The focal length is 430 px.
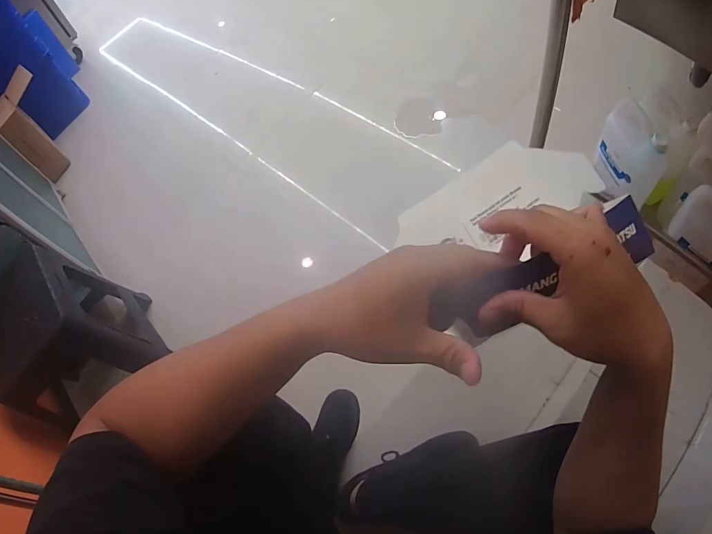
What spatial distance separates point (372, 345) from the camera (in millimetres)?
294

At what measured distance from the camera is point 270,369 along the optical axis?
0.312 meters

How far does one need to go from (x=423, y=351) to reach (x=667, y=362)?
0.183 m

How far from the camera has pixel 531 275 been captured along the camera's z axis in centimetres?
30.2

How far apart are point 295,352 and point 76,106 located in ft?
6.623

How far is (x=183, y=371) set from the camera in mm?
292

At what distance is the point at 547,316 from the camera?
266mm

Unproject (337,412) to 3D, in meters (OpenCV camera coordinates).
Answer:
(-0.032, 0.287, 0.812)

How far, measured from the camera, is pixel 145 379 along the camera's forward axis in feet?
0.969

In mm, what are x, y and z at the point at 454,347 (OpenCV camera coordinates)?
(66, 55, 280)

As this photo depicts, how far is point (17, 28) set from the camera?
1159 mm

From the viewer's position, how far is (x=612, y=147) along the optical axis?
2.952ft

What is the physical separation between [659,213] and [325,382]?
0.983 metres

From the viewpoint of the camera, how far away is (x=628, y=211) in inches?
12.61

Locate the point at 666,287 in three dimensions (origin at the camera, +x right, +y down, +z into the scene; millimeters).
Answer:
(551, 50, 612)

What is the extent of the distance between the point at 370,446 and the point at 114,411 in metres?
0.559
